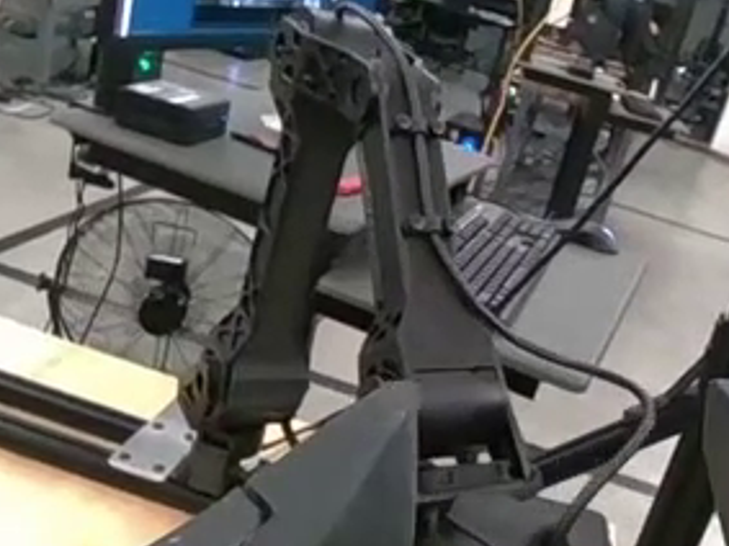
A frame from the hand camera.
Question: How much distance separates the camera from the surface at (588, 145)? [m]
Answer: 3.47 m

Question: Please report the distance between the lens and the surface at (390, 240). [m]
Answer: 0.49 m

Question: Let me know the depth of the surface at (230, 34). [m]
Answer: 1.25 m

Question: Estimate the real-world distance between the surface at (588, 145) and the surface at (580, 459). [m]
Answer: 3.05 m

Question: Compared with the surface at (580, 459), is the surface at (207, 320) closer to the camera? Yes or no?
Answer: no

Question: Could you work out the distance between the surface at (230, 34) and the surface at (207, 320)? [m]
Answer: 1.04 m

